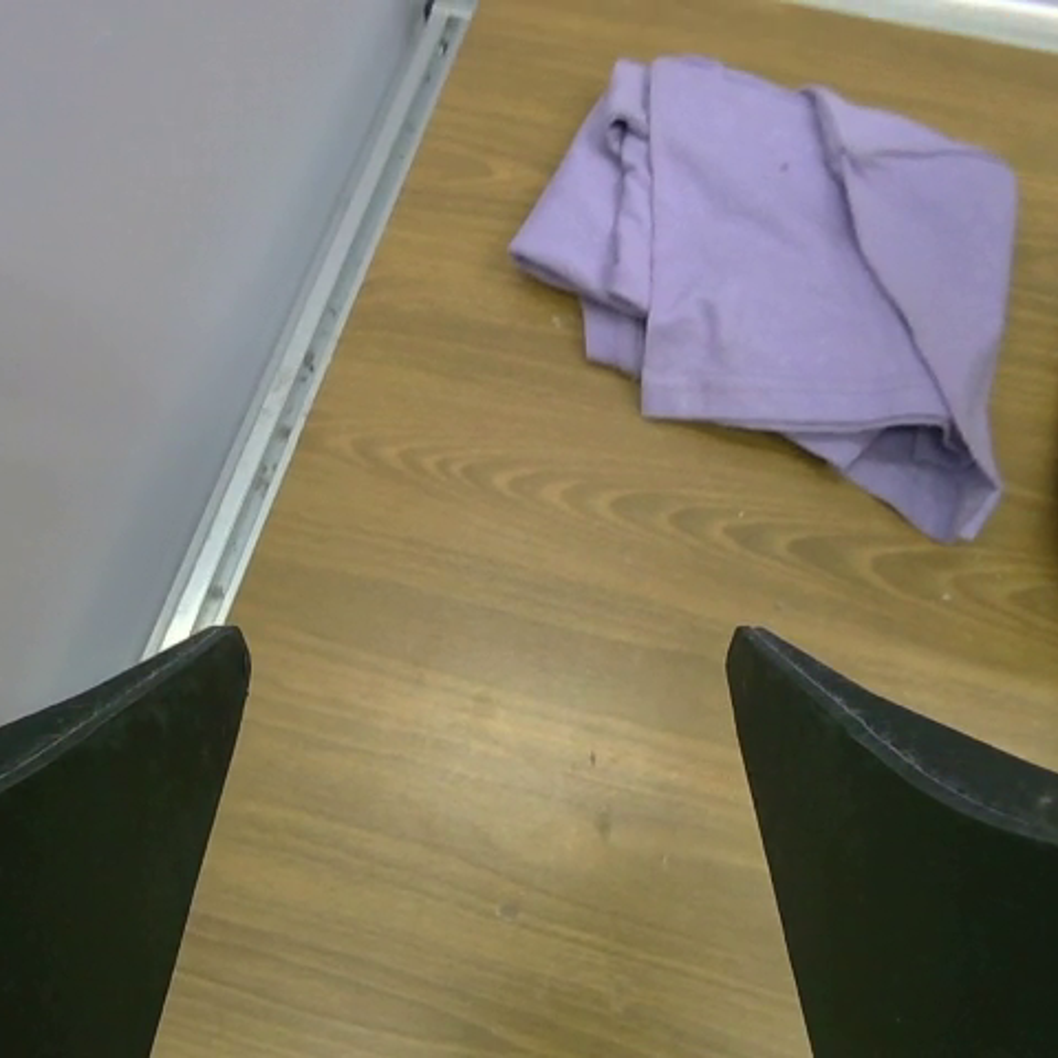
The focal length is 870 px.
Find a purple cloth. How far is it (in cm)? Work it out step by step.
Location: (787, 258)
Endpoints: (557, 172), (994, 359)
Size in the image = √((994 − 557)² + (359 − 172)²) = 475 px
Real size ≈ 21.0 cm
Distance = focal length × real size / size in the image = 870 × 21.0 / 475 = 38.5 cm
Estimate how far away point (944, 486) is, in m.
0.366
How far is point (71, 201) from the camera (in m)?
0.285
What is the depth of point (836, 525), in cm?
36.9
